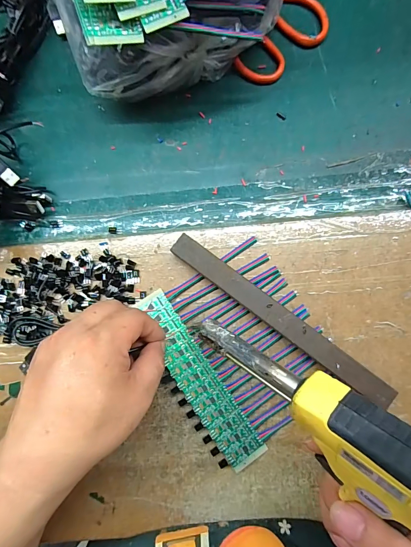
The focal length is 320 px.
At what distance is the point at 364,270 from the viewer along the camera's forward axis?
27.7 centimetres

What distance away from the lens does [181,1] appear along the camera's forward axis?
0.231 m

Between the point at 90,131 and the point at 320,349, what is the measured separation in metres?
0.292

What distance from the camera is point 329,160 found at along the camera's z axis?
11.80 inches

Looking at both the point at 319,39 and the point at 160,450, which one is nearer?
the point at 160,450

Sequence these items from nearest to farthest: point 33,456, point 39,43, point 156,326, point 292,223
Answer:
point 33,456, point 156,326, point 292,223, point 39,43

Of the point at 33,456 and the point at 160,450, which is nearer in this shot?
the point at 33,456

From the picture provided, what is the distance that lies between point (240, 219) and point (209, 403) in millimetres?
165

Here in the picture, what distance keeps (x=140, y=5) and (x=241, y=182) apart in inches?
5.62

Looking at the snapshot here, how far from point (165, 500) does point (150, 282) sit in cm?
18.8

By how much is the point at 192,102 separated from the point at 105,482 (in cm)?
35.4

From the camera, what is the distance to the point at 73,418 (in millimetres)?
181

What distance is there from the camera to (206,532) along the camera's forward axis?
24.0 centimetres

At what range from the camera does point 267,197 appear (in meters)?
0.299

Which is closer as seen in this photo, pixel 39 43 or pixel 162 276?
pixel 162 276

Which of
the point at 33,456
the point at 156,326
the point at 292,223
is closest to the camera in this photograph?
the point at 33,456

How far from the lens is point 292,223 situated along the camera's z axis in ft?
0.950

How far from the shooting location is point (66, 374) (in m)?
0.188

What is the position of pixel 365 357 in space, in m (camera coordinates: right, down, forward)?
(0.137, 0.073, 0.268)

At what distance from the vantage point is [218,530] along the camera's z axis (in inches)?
9.48

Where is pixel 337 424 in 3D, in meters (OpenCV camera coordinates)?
(0.067, 0.077, 0.157)

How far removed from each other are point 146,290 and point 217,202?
0.104 meters

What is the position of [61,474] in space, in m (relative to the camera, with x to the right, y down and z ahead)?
(-0.081, 0.114, 0.178)
